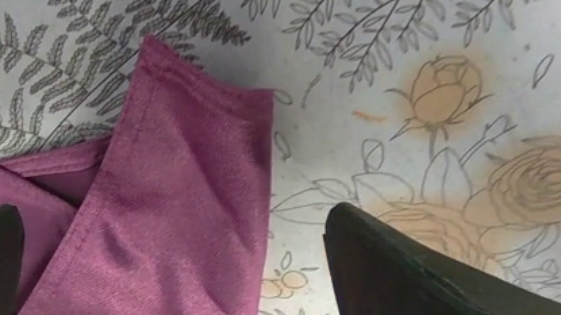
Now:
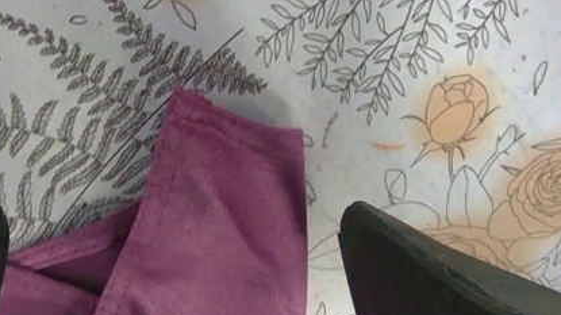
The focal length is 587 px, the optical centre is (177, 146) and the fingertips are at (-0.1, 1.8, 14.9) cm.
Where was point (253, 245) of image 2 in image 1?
[218, 194]
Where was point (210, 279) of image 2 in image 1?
[176, 215]
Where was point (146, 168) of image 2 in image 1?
[124, 102]
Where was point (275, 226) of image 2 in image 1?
[241, 180]
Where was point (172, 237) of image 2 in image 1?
[141, 172]
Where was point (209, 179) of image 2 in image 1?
[178, 127]
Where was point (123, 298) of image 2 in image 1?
[96, 217]
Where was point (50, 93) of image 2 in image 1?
[41, 18]
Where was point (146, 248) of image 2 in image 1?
[117, 177]
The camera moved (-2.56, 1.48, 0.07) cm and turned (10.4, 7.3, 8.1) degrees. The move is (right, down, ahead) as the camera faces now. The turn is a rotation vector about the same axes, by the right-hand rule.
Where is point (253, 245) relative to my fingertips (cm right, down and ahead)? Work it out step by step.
Match in image 1: (218, 194)
Lens distortion: small
Corrected for the turn = (218, 194) rotated by (-10.4, -7.3, -8.1) degrees = (158, 303)
Disparity in x = 158 − 253 = -95 px
Pixels from centre = 158 − 177 = -19 px
Depth = (focal length × move right − pixels from centre × move ahead) ÷ disparity = (587 × (-2.56) − (-19) × 0.07) ÷ (-95) = (-1502.72 − (-1.33)) ÷ (-95) = -1501.39 ÷ (-95) = 15.8 cm
Right of the camera = (x − centre x) × depth ÷ focal length = (253 − 177) × 15.8 ÷ 587 = 2.0 cm
Down from the camera = (y − centre y) × depth ÷ focal length = (245 − 146) × 15.8 ÷ 587 = 2.7 cm
From the fingertips = (right, down, depth) − fingertips = (2.0, 2.7, 15.8) − (-0.1, 1.8, 14.9) = (2.1, 0.9, 0.9) cm
Between the fingers? maybe
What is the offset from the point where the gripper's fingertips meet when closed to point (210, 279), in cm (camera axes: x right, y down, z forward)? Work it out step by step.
Match in image 1: (176, 215)
Lens distortion: small
Corrected for the turn = (176, 215) rotated by (-10.4, -7.3, -8.1) degrees = (117, 332)
Disparity in x = 117 − 210 = -93 px
Pixels from centre = 117 − 177 = -60 px
Depth = (focal length × move right − pixels from centre × move ahead) ÷ disparity = (587 × (-2.56) − (-60) × 0.07) ÷ (-93) = (-1502.72 − (-4.2)) ÷ (-93) = -1498.52 ÷ (-93) = 16.1 cm
Right of the camera = (x − centre x) × depth ÷ focal length = (210 − 177) × 16.1 ÷ 587 = 0.9 cm
Down from the camera = (y − centre y) × depth ÷ focal length = (279 − 146) × 16.1 ÷ 587 = 3.6 cm
From the fingertips = (right, down, depth) − fingertips = (0.9, 3.6, 16.1) − (-0.1, 1.8, 14.9) = (1.0, 1.8, 1.2) cm
Between the fingers? no
